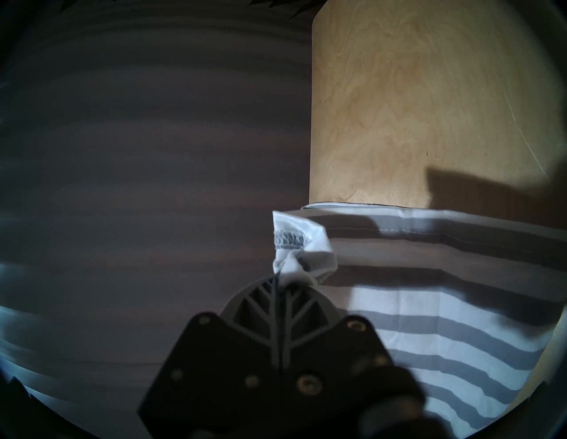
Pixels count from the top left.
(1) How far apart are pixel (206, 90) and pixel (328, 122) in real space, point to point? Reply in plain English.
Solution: The distance of pixel (206, 90) from pixel (328, 122) is about 0.631 meters.
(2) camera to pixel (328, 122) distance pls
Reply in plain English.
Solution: Looking through the camera, pixel (328, 122) is about 0.320 meters away.
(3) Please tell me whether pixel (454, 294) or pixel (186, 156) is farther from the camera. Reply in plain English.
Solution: Looking at pixel (454, 294) and pixel (186, 156), the one further back is pixel (186, 156).
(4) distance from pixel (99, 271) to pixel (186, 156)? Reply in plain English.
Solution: The estimated distance from pixel (186, 156) to pixel (99, 271) is 0.555 meters.
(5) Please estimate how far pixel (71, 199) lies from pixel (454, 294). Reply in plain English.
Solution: The segment joining pixel (71, 199) and pixel (454, 294) has a length of 1.031 meters.
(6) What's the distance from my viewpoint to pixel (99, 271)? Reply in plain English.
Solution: The distance between the lens and pixel (99, 271) is 0.730 meters.
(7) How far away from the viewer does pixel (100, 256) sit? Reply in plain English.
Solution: From where the picture was taken, pixel (100, 256) is about 0.725 meters away.
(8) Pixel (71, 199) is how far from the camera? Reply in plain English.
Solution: The camera sees pixel (71, 199) at a depth of 0.658 meters.
